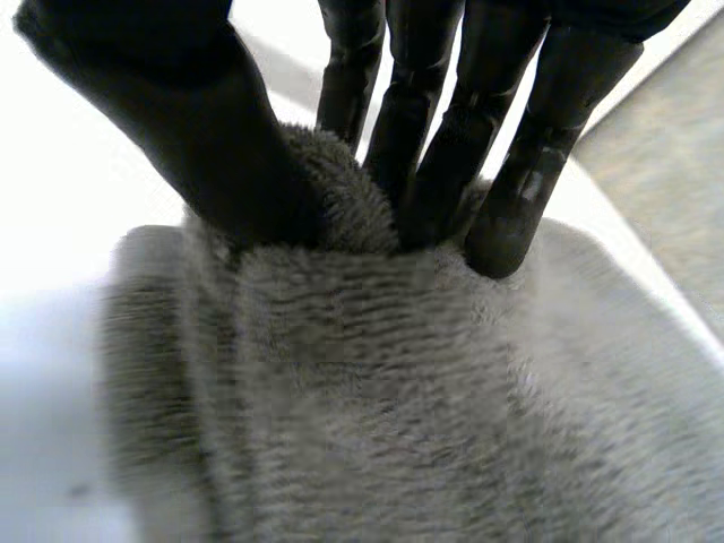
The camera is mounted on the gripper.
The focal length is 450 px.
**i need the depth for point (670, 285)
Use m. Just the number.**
0.614

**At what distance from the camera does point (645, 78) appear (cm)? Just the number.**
73.8

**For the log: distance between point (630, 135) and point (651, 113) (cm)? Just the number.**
4.1

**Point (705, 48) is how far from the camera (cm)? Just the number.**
67.5

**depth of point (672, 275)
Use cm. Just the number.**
63.0

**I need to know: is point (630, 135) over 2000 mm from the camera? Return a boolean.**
false

